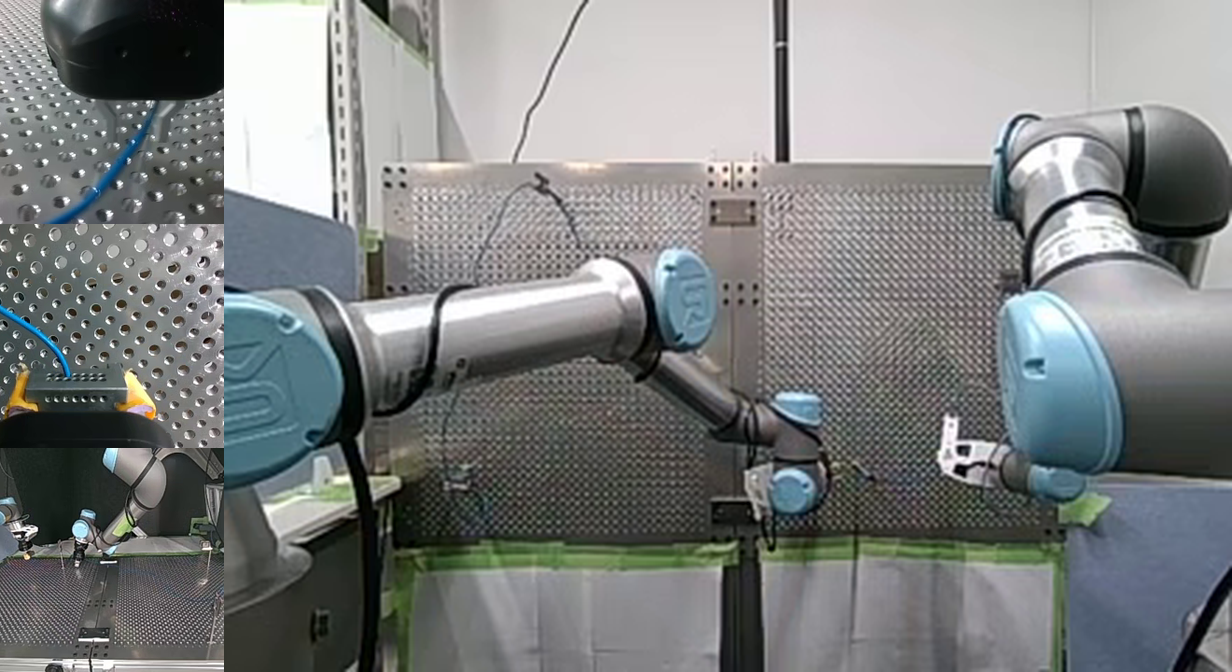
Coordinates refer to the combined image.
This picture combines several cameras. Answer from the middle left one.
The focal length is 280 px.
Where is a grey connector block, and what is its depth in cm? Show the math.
Pixel: (78, 381)
Edge pixels: (26, 393), (126, 386)
Apparent span = √((126 - 26)² + (393 - 386)²) = 100 px
True span ≈ 4.0 cm
Depth = focal length · true span / apparent span = 280 · 4.0 / 100 = 11.2 cm
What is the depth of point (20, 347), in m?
0.242
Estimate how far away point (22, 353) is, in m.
0.244
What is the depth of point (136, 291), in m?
0.214
